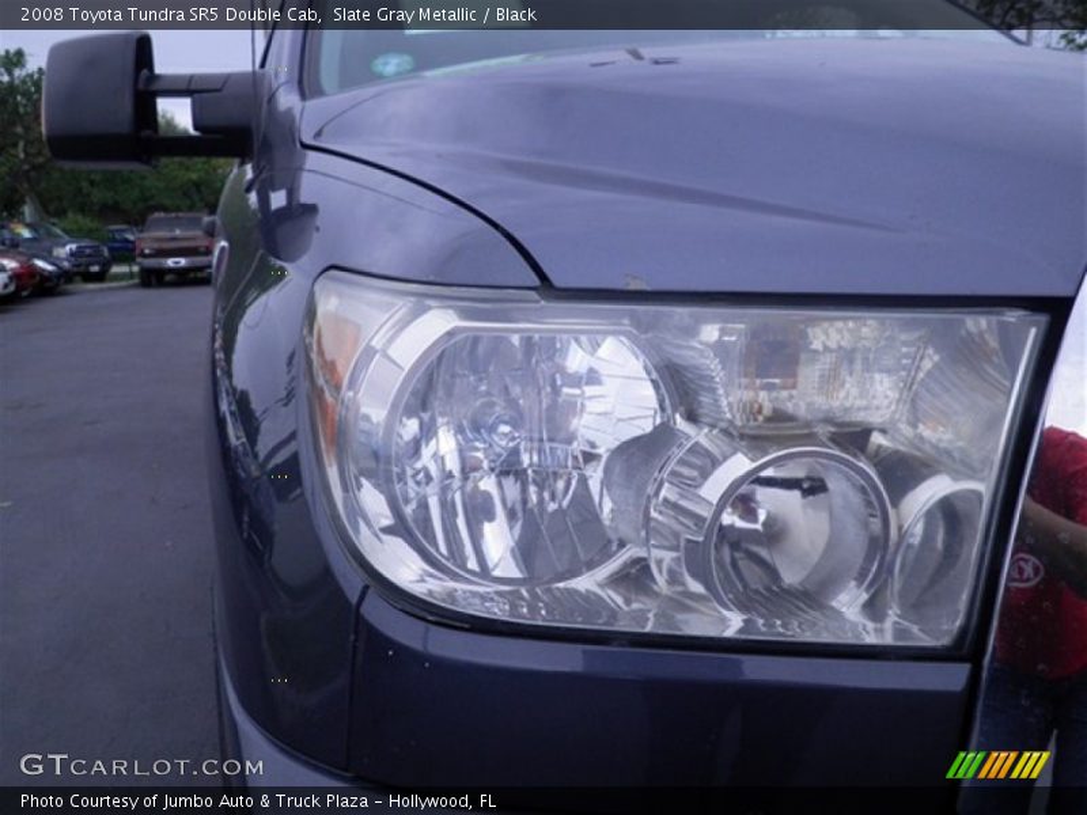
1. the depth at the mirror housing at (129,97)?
317.5 centimetres
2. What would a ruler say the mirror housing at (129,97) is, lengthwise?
44.0 centimetres
